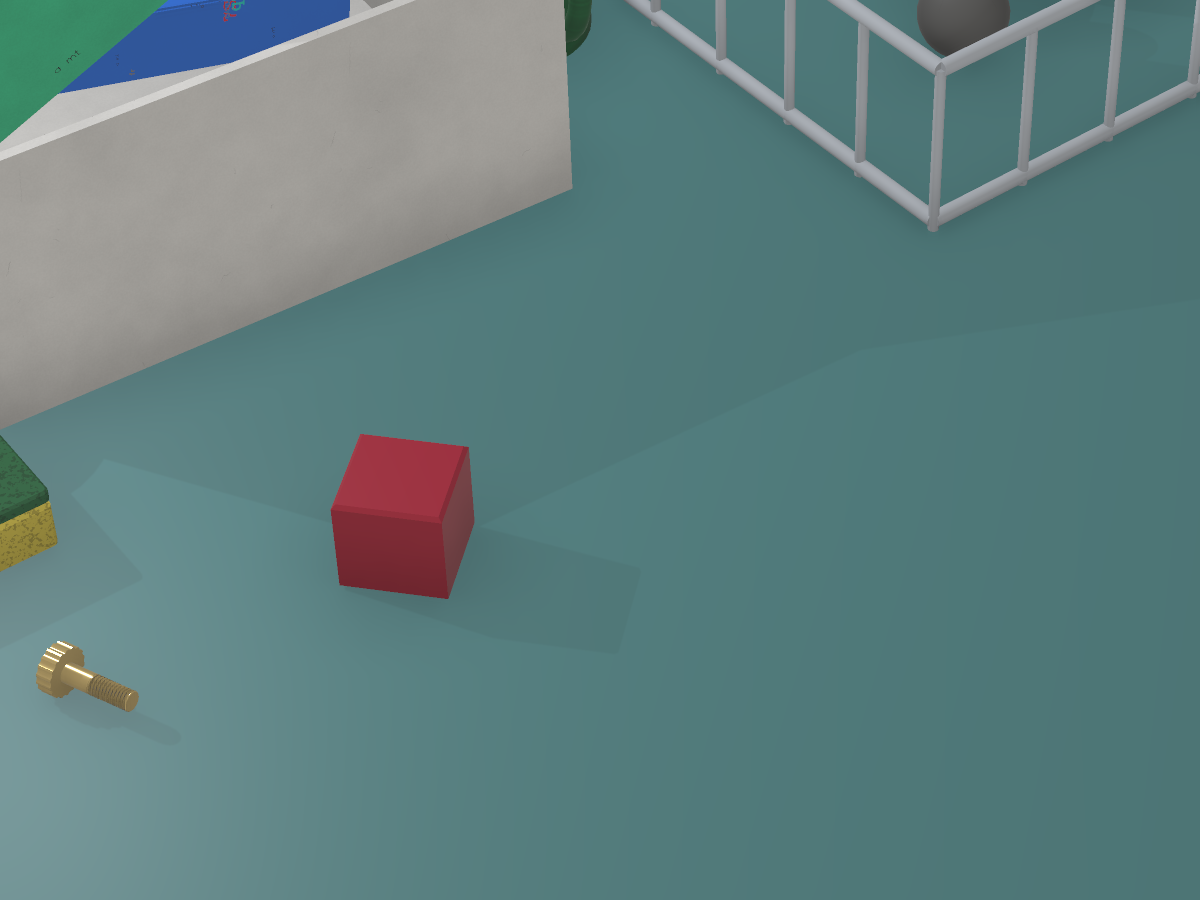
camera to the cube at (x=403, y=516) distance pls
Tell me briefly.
1.15 m.
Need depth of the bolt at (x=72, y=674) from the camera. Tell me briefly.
It's 1.13 m away.
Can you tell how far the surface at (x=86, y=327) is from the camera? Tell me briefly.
It's about 1.24 m away.
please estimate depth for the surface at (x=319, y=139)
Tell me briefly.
I'd estimate 1.26 m.
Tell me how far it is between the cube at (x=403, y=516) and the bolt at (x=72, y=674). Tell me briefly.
approx 0.13 m
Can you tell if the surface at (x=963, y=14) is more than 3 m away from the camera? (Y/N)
N.
